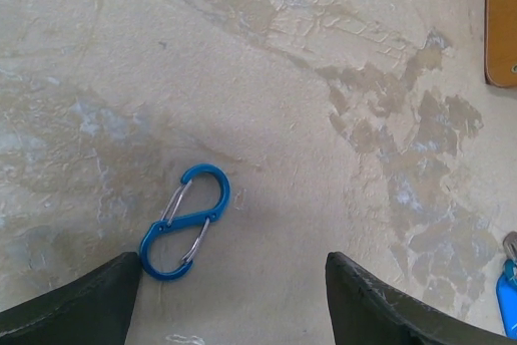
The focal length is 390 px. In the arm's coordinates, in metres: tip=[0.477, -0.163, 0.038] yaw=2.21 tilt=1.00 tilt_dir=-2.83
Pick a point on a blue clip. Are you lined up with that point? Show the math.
Blue clip: at (165, 225)
Where the gripper would land, going straight down: (210, 258)
Gap right in the picture ≈ -0.020 m
Gap up in the picture ≈ 0.014 m
Picture right, in the arm's axes = (cos(yaw), sin(yaw)) = (cos(2.21), sin(2.21)) = (-0.597, 0.803)
Picture up, in the arm's axes = (-sin(yaw), cos(yaw)) = (-0.803, -0.597)
Move = gap right × picture right + gap up × picture up = -0.020 × (-0.597, 0.803) + 0.014 × (-0.803, -0.597) = (0.001, -0.024) m
Goal = tip + move = (0.477, -0.163) + (0.001, -0.024) = (0.478, -0.187) m
Length of the move = √(0.001² + (-0.024)²) = 0.024 m
Lined up (within 0.02 m)? 0.024 ≥ 0.02, so no
